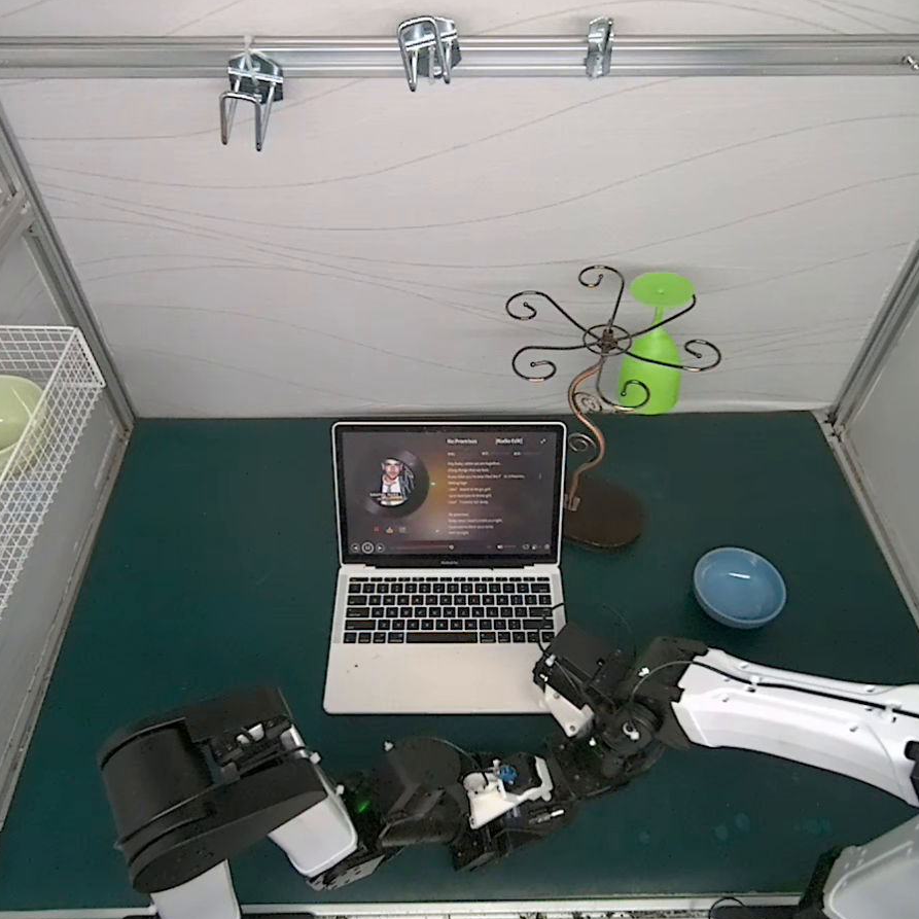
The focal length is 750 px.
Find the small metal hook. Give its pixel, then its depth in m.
(598, 58), 0.795 m
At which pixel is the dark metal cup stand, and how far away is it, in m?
(607, 516), 1.099 m
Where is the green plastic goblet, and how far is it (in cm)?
(649, 375), 97.6 cm
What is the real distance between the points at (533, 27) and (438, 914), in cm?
95.6
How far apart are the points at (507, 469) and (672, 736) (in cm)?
46.2
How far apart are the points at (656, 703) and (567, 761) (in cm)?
18.6
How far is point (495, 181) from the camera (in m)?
0.953
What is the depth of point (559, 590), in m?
1.021
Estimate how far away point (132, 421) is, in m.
1.249
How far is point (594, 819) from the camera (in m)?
0.832
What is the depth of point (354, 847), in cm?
64.8
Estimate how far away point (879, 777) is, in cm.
48.5
